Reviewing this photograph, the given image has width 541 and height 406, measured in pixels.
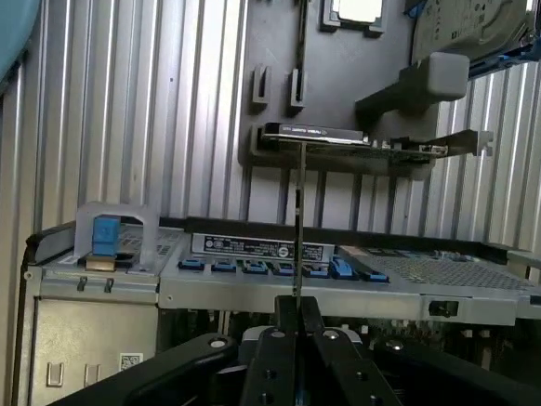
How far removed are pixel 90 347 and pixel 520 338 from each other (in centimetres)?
39.1

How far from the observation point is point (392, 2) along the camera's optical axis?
1.224 ft

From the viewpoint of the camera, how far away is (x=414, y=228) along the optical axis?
406mm

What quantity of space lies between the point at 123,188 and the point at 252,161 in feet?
0.424

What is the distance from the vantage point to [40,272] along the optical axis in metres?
0.196

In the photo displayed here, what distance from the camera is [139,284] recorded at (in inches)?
8.07

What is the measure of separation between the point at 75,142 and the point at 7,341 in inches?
8.10

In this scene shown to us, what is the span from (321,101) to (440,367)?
315 millimetres

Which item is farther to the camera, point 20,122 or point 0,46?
point 20,122

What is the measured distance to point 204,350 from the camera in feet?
0.321

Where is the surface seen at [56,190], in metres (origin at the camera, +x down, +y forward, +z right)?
(-0.012, 0.346, -0.206)

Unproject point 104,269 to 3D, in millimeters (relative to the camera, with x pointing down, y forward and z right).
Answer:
(38, 206, -95)

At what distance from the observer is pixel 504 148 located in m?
0.415

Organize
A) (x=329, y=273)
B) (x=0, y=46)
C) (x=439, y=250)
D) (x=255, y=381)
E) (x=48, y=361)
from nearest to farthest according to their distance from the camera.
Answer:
1. (x=255, y=381)
2. (x=48, y=361)
3. (x=329, y=273)
4. (x=0, y=46)
5. (x=439, y=250)

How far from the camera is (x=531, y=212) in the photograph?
16.72 inches

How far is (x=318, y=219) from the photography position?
38.8 cm

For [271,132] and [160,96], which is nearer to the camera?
[271,132]

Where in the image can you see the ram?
(300,221)
